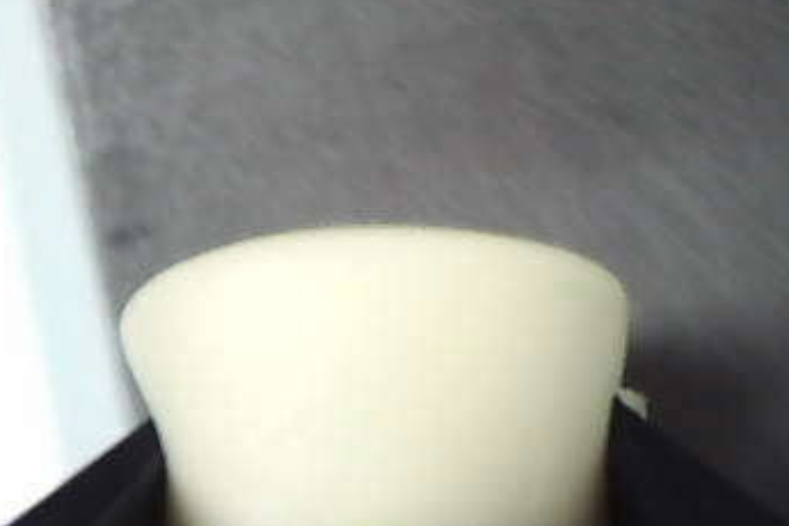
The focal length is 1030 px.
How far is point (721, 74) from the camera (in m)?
0.212
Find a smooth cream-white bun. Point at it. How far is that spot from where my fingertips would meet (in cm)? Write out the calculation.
Where the fingertips would meet: pixel (397, 433), depth ≈ 12.3 cm
Smooth cream-white bun: pixel (378, 401), depth ≈ 9.3 cm
Ahead = object depth − fingertip depth = 9.3 − 12.3 = -3.0 cm
Right of the fingertips ≈ -0.2 cm
Down from the fingertips ≈ -1.0 cm
Total distance = √(ahead² + right² + down²) = √((-3.0)² + (-0.2)² + (-1.0)²) = 3.2 cm
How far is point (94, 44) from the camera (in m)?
0.231
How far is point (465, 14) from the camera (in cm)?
22.2
